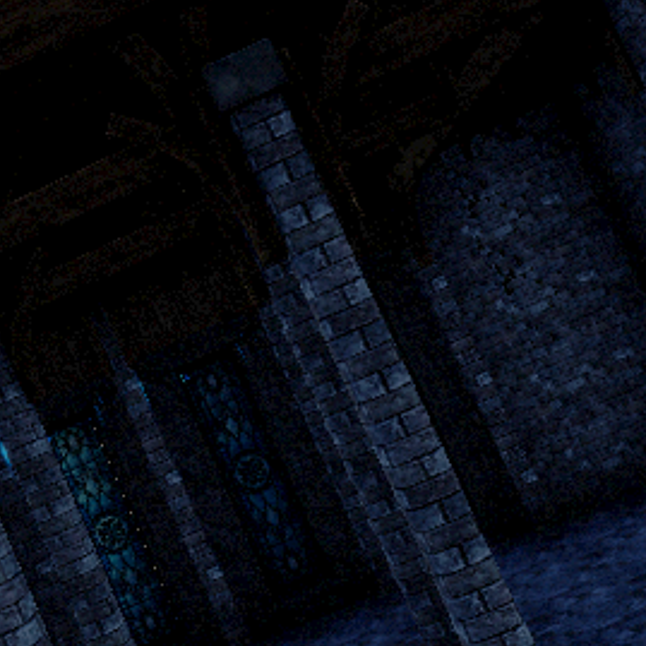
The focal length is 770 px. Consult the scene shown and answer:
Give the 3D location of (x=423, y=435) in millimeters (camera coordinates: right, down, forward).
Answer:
(792, 1009, 6914)

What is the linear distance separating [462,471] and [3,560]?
10.3 m

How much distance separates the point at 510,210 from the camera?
15481 mm

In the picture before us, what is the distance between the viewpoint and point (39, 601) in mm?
13614

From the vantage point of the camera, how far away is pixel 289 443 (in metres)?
14.7

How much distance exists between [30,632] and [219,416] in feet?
28.3

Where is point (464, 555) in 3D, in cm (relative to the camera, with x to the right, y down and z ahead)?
(114, 203, 685)

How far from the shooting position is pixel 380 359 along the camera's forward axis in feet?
22.8

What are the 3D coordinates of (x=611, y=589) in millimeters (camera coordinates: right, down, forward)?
(3787, 3726, 11354)

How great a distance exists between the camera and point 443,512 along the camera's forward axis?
6.86 meters

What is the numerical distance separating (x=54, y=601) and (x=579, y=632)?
29.5 feet

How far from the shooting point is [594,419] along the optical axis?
50.1 feet

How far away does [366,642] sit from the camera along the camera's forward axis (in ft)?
41.0

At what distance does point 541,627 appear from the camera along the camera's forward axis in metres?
10.9

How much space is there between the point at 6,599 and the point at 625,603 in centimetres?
808

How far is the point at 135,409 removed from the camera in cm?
1416
